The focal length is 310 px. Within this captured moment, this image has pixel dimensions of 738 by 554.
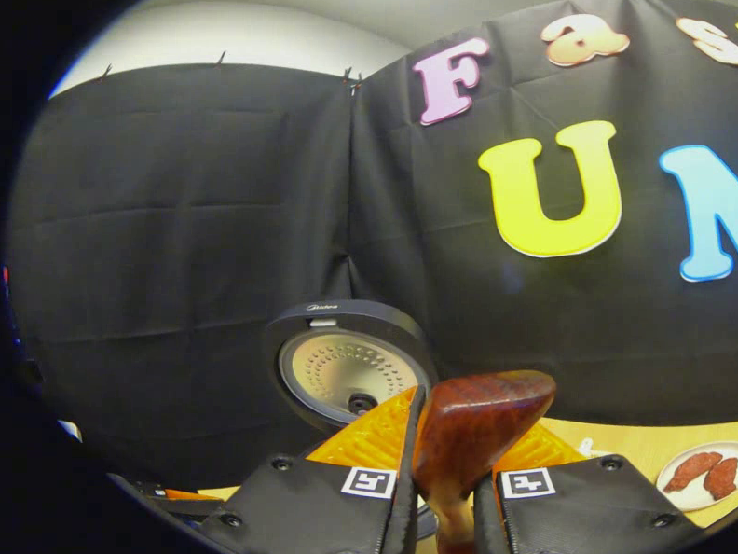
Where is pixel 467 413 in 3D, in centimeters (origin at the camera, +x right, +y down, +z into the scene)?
(2.0, 3.6, 5.9)

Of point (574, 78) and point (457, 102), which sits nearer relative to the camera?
point (574, 78)

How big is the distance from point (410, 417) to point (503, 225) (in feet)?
1.904

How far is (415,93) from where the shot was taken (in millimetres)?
773

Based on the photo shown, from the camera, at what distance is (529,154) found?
1.692 feet

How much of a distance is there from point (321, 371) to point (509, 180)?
1.833ft

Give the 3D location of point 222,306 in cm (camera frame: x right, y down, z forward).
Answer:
(-52.4, 11.8, 95.7)

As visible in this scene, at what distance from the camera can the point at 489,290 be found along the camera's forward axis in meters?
0.646

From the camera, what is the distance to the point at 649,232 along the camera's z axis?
357 mm

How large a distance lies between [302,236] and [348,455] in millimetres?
940

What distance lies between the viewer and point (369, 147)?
91.1 centimetres

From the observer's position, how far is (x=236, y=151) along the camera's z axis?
38.32 inches

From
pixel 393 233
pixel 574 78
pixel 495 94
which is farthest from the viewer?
pixel 393 233

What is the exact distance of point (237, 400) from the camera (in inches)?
36.92

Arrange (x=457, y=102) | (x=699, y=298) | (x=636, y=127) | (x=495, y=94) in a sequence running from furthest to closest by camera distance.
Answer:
(x=457, y=102) > (x=495, y=94) > (x=636, y=127) > (x=699, y=298)

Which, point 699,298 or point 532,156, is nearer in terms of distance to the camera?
point 699,298

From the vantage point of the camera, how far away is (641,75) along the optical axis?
0.904 ft

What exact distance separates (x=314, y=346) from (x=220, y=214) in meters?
0.837

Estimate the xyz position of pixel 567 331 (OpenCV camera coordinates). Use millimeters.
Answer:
(403, 137, 508)

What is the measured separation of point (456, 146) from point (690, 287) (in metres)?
0.667

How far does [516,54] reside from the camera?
49.1 cm

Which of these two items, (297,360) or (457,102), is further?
(457,102)

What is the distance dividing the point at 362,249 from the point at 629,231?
73.2 centimetres
